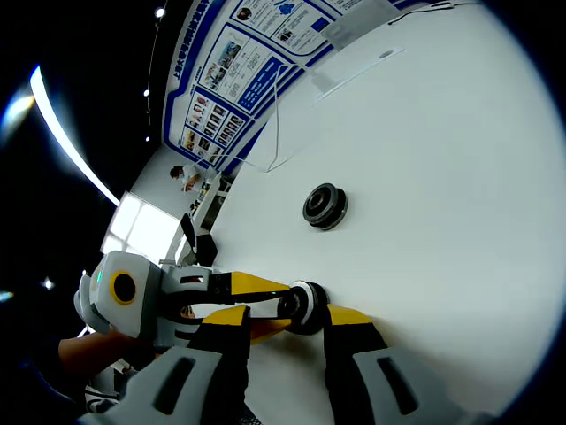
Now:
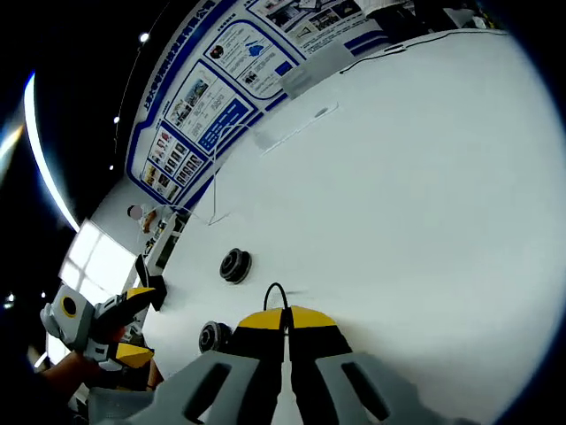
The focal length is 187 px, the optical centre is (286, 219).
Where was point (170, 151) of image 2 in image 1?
[208, 115]
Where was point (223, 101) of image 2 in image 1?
[259, 60]
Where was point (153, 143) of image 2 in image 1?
[189, 109]
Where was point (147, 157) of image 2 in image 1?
[184, 123]
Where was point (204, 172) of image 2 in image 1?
[247, 131]
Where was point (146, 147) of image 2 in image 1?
[182, 114]
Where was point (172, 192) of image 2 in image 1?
[213, 154]
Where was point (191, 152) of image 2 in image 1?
[231, 113]
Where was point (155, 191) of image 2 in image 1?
[196, 155]
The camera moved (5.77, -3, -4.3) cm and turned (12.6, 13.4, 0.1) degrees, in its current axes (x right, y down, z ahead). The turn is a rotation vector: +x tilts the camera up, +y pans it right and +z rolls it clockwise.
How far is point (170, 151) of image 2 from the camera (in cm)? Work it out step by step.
Match in image 1: (208, 115)
Lens distortion: too large to triangulate
Estimated depth ~ 254.2 cm
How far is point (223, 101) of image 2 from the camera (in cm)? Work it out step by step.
Match in image 1: (259, 60)
Lens distortion: too large to triangulate
Estimated depth ~ 187.1 cm
